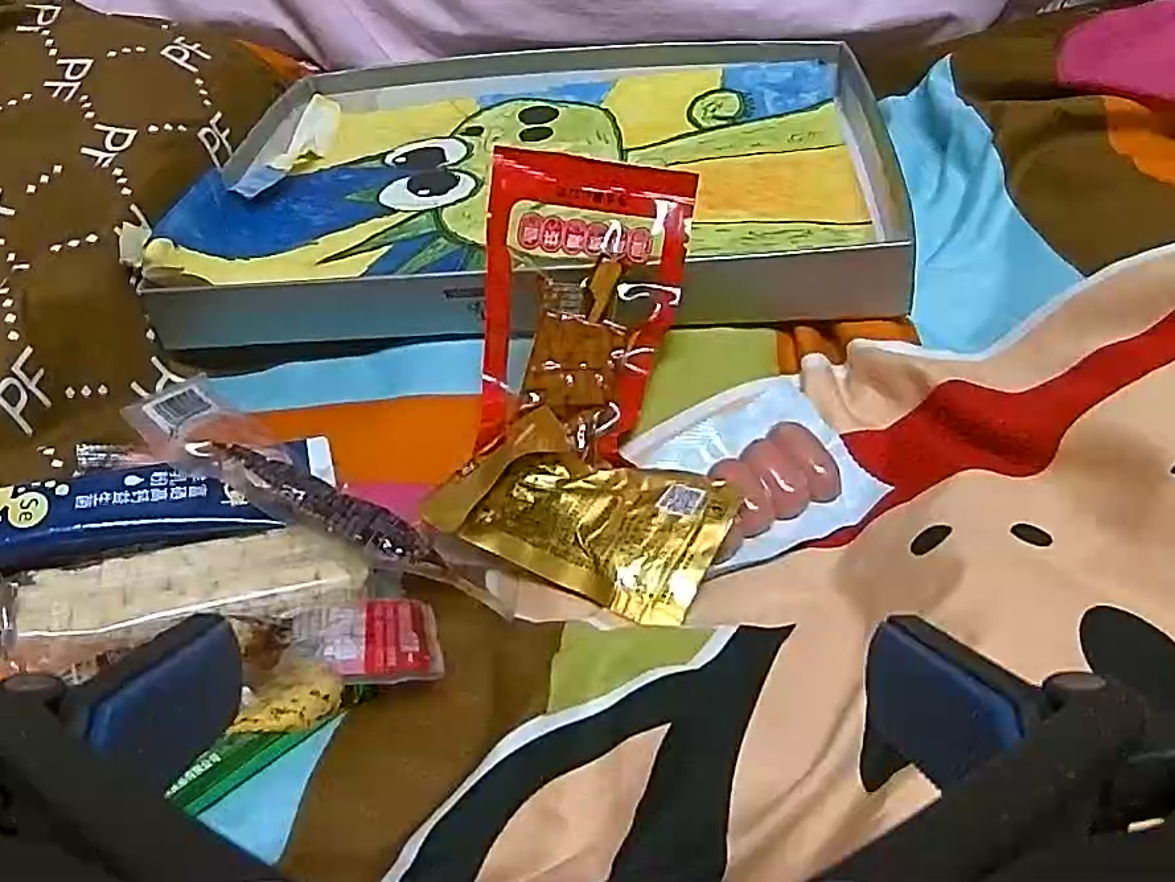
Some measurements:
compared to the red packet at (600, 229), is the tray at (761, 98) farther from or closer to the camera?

farther

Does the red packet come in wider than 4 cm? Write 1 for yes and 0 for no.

1

